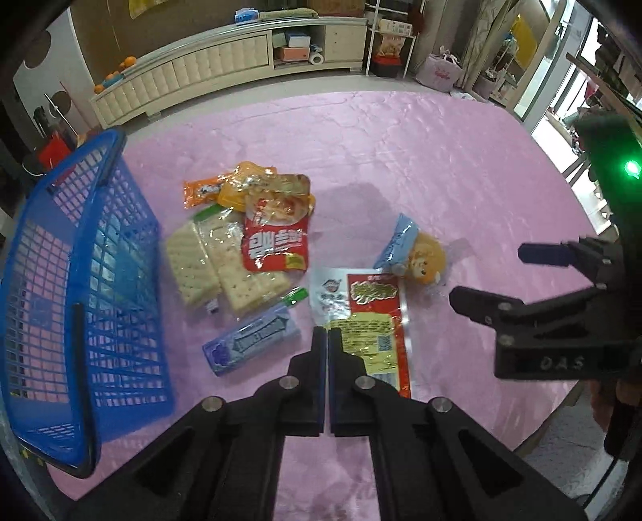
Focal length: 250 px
**Give the depth of the red pouch relative to the camera.
[A] 297 mm [B] 189 mm [C] 466 mm**
[B]

**I'd like to know the width of the purple gum pack at x=250, y=340.**
24 mm

**Do you think the pink tablecloth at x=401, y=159 or the cracker pack at x=225, y=265 is closer to the camera?
[A] the pink tablecloth [B] the cracker pack**
[B]

**which one closer to camera, the blue wrapper or the purple gum pack at x=250, y=340?
[A] the purple gum pack [B] the blue wrapper**
[A]

**Measure how far the blue wrapper at x=418, y=257 and the cracker pack at x=225, y=265 are from each other.
[A] 89 mm [B] 151 mm [C] 31 mm [D] 52 mm**
[B]

